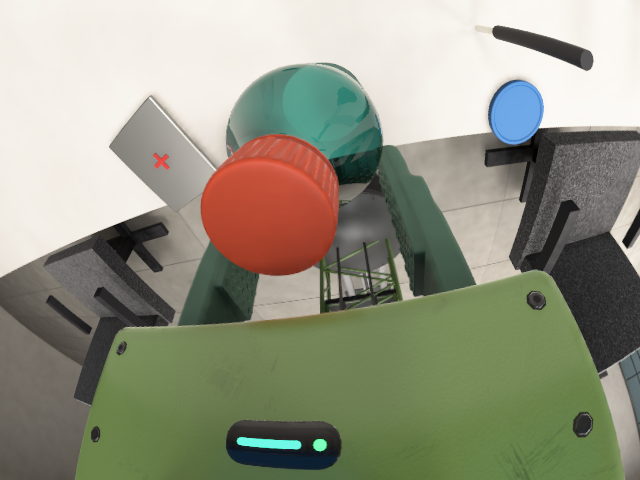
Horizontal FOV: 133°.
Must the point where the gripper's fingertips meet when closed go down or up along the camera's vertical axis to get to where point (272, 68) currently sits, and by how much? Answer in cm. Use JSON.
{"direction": "up", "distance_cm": 16.0}

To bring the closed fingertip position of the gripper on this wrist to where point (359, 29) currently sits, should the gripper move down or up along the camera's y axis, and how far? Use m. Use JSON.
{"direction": "up", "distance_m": 0.193}

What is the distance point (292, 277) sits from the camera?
5.878ft

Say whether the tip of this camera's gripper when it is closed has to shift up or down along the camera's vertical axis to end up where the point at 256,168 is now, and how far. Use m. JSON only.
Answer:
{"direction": "down", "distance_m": 0.022}

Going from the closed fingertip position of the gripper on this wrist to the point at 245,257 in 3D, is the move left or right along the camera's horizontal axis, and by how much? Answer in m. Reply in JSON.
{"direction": "left", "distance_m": 0.019}

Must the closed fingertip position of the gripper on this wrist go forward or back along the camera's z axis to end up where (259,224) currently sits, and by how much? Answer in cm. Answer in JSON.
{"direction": "back", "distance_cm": 8.2}

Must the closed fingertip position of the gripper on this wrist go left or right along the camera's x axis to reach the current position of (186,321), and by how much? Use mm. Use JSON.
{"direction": "left", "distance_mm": 40}

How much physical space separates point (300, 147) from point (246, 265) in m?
0.032

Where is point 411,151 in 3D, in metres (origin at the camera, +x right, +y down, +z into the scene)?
(0.411, -0.397, 1.151)

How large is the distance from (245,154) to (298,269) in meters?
0.030

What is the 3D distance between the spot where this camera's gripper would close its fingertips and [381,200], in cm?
92.5

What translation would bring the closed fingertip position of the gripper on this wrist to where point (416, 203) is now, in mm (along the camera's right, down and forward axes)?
(31, 24, -56)

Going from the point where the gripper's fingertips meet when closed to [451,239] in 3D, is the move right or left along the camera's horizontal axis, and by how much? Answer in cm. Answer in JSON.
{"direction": "right", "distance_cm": 3.6}

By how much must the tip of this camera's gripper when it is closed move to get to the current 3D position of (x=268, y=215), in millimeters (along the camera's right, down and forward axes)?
(-11, 31, -83)

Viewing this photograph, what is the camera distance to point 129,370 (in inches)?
1.95

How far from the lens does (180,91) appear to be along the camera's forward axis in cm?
28.0

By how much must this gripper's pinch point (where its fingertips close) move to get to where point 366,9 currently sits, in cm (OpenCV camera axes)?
(4.9, -21.1, 7.9)

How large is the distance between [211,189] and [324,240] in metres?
0.027

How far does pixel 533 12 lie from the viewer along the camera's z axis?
7.28 inches

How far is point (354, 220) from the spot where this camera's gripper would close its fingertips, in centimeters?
97.0
